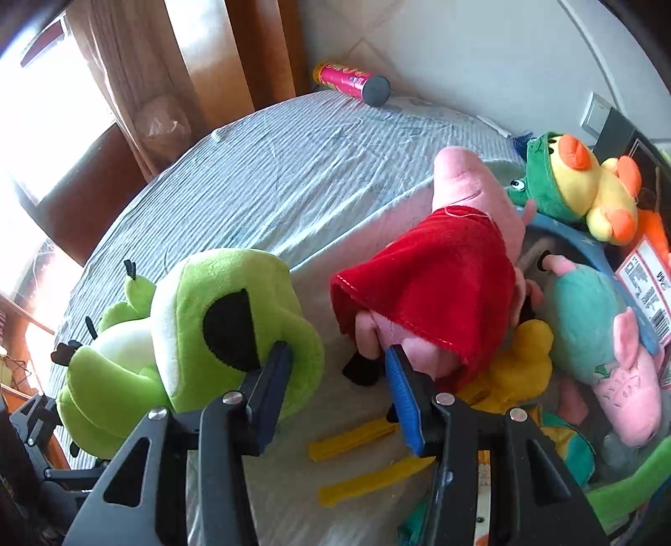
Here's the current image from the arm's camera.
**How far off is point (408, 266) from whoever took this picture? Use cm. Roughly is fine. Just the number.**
13

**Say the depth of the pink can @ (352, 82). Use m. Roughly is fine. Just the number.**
0.37

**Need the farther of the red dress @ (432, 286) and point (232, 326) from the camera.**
red dress @ (432, 286)

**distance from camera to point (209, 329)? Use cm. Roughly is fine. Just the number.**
10

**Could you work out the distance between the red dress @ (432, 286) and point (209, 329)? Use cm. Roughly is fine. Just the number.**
11

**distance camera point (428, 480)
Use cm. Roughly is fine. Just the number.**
14

